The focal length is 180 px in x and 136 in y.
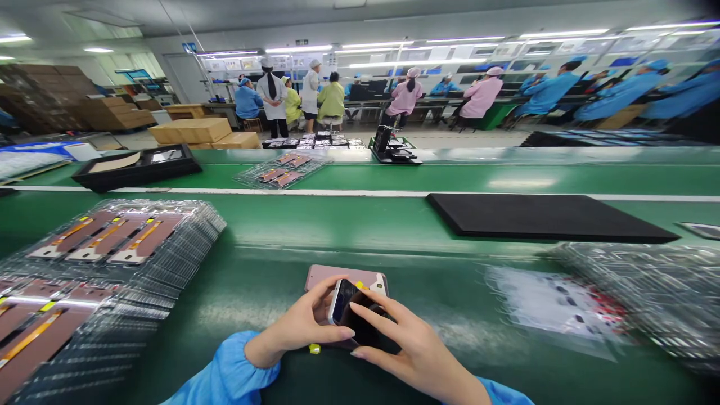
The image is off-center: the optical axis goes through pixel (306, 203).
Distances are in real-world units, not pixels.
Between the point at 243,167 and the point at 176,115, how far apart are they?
4.522 meters

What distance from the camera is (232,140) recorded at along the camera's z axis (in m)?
1.943

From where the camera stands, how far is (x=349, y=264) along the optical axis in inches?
16.57

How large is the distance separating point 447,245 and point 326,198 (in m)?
0.394

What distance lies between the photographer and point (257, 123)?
11.682 feet

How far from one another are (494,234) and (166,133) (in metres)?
2.482

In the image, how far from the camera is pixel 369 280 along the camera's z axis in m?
0.373

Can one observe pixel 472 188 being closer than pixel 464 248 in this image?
No

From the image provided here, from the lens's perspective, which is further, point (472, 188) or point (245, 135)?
point (245, 135)

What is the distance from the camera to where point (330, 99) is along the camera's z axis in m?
3.041

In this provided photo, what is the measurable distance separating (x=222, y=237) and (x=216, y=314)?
240 millimetres

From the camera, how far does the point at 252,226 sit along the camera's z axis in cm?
54.2

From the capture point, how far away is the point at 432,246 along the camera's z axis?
462 millimetres

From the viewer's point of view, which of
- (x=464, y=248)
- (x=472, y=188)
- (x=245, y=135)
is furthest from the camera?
(x=245, y=135)

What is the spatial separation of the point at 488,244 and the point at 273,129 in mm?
3720

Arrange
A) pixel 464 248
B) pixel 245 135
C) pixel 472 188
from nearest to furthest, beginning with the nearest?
pixel 464 248
pixel 472 188
pixel 245 135

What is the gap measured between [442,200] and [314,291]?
570mm

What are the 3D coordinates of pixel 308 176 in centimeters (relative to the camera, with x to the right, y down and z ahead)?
(0.8, -16.3, 79.7)

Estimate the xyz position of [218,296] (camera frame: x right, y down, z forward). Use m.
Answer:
(-0.186, 0.259, 0.373)

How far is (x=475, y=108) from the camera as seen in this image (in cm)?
302.7

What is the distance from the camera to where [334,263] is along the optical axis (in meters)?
0.422

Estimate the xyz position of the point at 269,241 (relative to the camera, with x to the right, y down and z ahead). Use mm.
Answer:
(-102, 138, 495)

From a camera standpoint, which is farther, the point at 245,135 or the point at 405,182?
the point at 245,135
